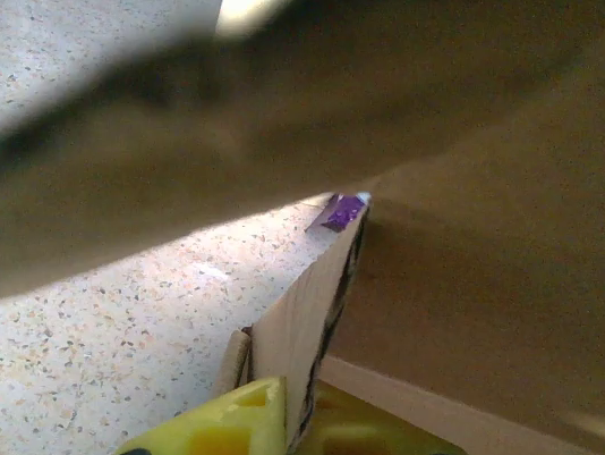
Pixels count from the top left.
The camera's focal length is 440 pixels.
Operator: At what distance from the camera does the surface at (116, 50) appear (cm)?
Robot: 35.5 centimetres.
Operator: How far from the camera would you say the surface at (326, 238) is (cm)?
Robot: 31.2 centimetres.
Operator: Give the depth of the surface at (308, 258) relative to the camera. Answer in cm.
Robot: 29.3 centimetres.
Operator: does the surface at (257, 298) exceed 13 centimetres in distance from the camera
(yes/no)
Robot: Yes.
